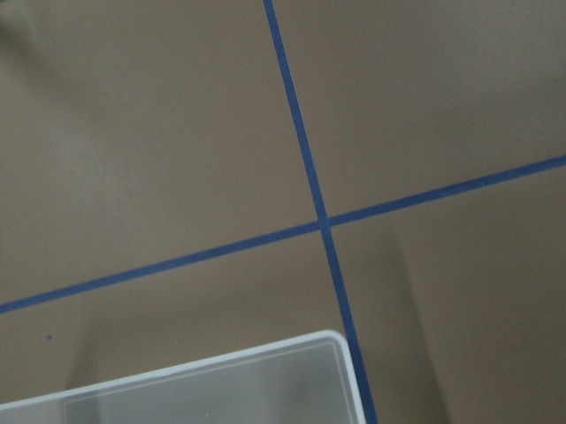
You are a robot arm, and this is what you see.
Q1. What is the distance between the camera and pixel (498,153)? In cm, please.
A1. 39.4 cm

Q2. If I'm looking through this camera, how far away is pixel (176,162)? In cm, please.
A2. 44.2 cm

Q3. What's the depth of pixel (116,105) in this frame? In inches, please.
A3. 18.6 in

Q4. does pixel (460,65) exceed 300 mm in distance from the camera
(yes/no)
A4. yes

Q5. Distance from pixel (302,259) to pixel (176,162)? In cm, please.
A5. 17.2 cm

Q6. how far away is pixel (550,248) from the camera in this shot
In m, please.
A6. 0.371 m

